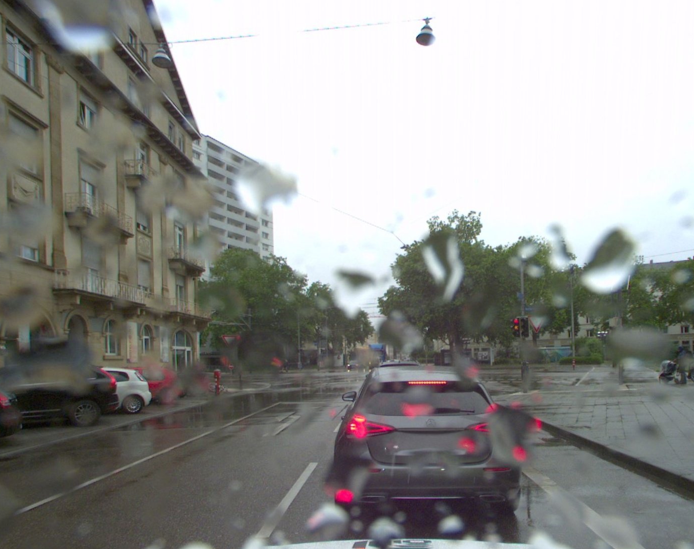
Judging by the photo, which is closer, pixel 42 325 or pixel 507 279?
pixel 42 325

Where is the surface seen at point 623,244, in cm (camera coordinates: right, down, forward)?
(388, -41, 664)

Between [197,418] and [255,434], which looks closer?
[255,434]

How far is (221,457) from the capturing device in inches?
298

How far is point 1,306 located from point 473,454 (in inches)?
801

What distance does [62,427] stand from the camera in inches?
507

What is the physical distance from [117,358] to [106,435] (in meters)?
13.6

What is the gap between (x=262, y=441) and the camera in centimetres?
915

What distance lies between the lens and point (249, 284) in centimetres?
7928

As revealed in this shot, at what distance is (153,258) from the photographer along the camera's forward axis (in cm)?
3130

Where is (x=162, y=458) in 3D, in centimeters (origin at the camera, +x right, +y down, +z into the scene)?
(-311, 308, 808)

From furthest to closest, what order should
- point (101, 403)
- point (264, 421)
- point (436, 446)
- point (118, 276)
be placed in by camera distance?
point (118, 276)
point (101, 403)
point (264, 421)
point (436, 446)

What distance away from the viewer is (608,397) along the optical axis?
13.7 meters

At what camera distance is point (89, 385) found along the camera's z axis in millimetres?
13316

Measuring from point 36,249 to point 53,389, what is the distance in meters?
10.9

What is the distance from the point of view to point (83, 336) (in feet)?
77.8

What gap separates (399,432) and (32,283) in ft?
69.2

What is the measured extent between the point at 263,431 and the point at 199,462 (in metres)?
3.28

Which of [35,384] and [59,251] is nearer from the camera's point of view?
[35,384]

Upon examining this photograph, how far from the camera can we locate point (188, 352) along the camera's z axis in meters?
36.0

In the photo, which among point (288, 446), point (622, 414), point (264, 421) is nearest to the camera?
point (288, 446)

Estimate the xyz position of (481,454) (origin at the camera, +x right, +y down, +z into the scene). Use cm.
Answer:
(118, 154, 395)

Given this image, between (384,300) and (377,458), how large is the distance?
6127 centimetres
